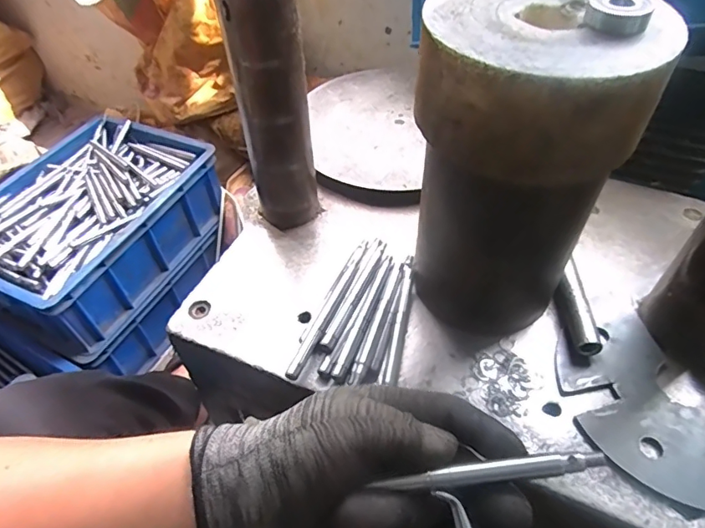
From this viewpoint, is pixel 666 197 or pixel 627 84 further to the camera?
pixel 666 197

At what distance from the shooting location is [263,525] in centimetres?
26.3

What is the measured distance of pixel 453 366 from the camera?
425 millimetres

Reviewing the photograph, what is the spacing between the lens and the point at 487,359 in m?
0.42

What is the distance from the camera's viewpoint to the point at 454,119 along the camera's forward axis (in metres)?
0.29

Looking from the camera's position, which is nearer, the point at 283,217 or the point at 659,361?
the point at 659,361

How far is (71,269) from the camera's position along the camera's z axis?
75.8 cm

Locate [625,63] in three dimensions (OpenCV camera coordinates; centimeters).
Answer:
(14.1, -10.4, 25.4)

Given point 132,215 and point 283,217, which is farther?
point 132,215

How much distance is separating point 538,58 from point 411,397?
201mm

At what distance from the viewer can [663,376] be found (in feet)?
1.35

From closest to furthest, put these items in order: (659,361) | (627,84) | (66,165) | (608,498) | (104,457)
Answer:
(627,84), (104,457), (608,498), (659,361), (66,165)

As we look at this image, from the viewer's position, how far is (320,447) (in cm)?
25.4

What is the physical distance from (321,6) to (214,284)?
791 mm

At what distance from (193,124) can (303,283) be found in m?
0.76

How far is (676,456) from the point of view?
1.197 feet

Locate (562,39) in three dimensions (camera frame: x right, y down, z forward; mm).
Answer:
(116, -124, 273)

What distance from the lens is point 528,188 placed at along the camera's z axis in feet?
0.98

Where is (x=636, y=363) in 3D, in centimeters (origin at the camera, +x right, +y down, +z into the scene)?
(23.9, 8.4, 41.7)

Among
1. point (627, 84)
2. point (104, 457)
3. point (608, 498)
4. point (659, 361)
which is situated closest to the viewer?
point (627, 84)

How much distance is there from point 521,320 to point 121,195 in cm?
71.2

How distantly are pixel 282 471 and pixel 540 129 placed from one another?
0.23m

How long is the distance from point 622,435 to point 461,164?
24.7 cm
